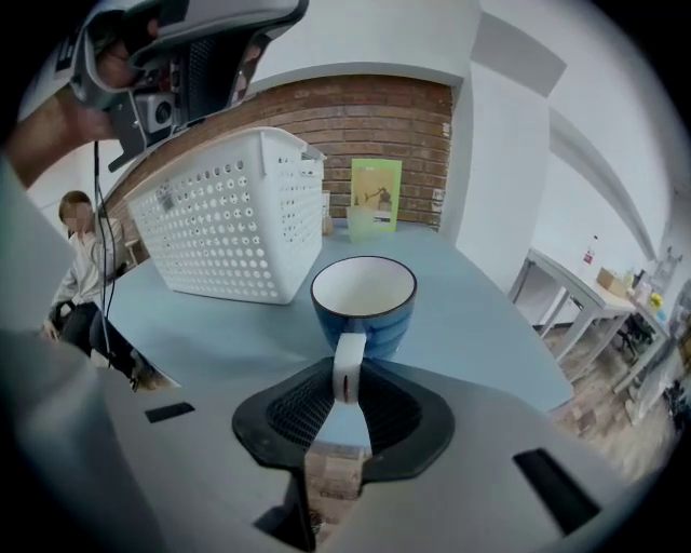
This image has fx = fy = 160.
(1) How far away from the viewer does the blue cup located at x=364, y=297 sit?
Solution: ~14.6 cm
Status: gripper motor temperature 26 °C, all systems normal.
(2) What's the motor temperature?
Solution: 26 °C
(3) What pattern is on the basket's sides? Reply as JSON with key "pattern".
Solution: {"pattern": "rows of round holes"}
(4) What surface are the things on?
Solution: They are on a light-blue tabletop.
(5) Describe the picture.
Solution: A fisheye view shows a gripper at a blue mug with a white interior, with a white perforated basket and a green-bordered card behind it and a seated person to the left.
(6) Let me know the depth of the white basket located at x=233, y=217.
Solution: ~15.2 cm
